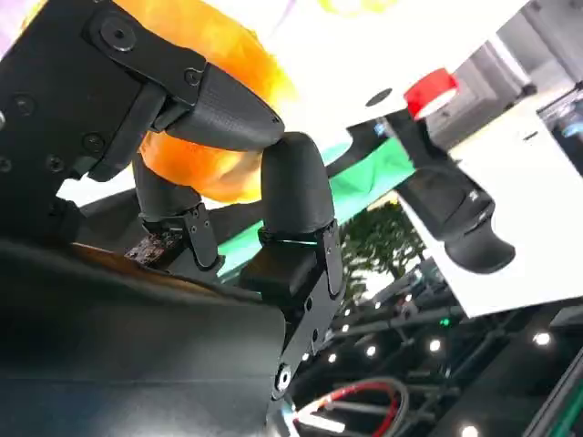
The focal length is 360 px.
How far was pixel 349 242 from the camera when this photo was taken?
4.679 m

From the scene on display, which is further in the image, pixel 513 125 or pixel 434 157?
pixel 513 125

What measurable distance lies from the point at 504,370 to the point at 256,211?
4.212 metres

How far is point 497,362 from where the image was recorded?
13.008 feet

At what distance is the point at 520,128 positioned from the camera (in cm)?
204.0

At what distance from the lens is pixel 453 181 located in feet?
4.891

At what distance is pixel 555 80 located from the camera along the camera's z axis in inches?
77.58

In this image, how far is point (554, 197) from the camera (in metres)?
2.079

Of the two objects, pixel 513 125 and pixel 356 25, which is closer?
pixel 356 25

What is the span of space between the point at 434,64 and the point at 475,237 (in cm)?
101.9

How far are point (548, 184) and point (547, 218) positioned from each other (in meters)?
0.211

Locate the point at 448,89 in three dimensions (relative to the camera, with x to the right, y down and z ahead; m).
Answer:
(0.287, -0.242, 0.649)

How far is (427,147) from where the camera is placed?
1596 mm

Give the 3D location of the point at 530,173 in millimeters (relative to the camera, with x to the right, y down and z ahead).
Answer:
(1436, -290, 2129)

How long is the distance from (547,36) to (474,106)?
0.596m

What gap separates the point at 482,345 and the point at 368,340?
180.4 centimetres

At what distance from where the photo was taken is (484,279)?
2518mm

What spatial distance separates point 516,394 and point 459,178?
3.343 m

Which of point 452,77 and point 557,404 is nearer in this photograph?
point 452,77

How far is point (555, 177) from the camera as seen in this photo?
6.734ft

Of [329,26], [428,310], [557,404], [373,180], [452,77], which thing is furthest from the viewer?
[428,310]

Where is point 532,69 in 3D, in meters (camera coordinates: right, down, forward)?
(1.367, -0.866, 2.009)

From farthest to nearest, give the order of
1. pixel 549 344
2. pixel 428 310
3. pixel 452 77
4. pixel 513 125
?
pixel 428 310 → pixel 549 344 → pixel 513 125 → pixel 452 77
